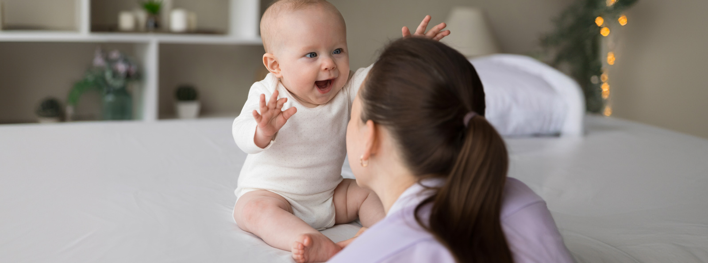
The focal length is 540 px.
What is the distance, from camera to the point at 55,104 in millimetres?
2541

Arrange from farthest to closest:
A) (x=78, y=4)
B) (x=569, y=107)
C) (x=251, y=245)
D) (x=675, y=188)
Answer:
(x=78, y=4) → (x=569, y=107) → (x=675, y=188) → (x=251, y=245)

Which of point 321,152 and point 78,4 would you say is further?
point 78,4

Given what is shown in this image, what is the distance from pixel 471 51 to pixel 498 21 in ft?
1.69

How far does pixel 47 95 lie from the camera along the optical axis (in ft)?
8.73

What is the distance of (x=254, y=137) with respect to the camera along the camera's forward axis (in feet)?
2.85

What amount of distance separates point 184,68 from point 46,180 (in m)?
1.83

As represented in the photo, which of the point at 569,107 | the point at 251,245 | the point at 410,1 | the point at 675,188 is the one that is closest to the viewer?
the point at 251,245

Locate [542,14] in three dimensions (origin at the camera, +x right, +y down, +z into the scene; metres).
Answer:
(1.23, -0.76, 3.50)

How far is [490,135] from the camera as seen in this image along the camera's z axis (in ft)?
1.97

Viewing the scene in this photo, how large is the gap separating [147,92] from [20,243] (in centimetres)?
188

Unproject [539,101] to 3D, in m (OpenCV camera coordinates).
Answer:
(0.68, -0.11, 1.97)

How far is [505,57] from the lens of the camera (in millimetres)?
2285

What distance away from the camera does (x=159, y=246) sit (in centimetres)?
84

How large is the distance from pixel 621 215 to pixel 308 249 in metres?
0.72

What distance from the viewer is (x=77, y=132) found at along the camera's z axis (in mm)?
1620

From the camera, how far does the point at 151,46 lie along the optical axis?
2545 mm

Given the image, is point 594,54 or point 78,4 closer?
point 78,4

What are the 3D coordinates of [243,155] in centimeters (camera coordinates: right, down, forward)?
(-31, 7, 152)

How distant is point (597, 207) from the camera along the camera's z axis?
1.18 metres

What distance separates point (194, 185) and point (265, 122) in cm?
45

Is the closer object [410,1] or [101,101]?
[101,101]

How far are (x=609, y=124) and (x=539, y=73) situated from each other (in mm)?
421
